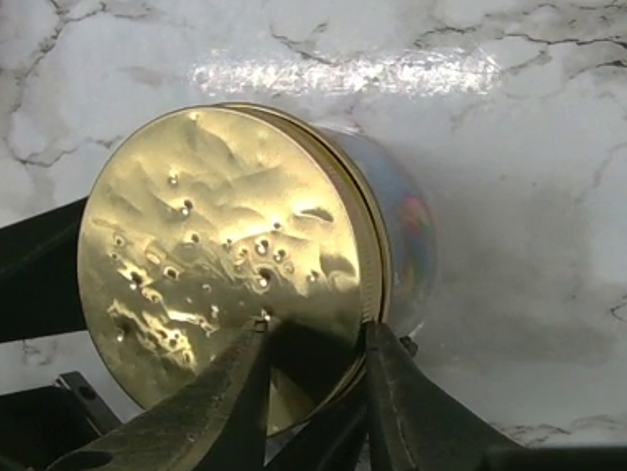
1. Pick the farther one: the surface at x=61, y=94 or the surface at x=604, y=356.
The surface at x=61, y=94
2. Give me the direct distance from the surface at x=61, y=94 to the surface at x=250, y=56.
8 cm
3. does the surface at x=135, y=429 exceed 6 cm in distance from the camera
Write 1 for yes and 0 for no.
1
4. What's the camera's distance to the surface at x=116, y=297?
17 cm
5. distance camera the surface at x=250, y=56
22 cm
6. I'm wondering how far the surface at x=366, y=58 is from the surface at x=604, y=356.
12 cm
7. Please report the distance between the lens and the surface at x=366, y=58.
20 cm
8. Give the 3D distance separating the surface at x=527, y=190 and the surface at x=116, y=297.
12 cm
